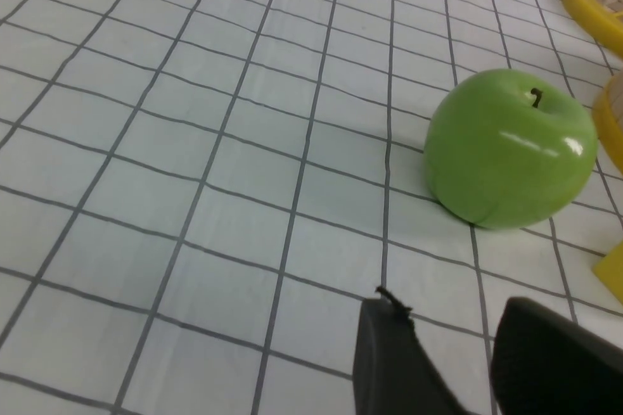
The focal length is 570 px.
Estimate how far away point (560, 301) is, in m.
0.283
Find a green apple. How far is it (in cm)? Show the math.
Pixel: (510, 144)
Opposite edges: (468, 220), (547, 83)
Apparent span = √((547 − 468)² + (220 − 83)²) = 158 px
Real span ≈ 7.7 cm
Distance = focal length × real span / apparent span = 570 × 7.7 / 158 = 27.8 cm
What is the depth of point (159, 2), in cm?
39.6
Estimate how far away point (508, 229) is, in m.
0.301
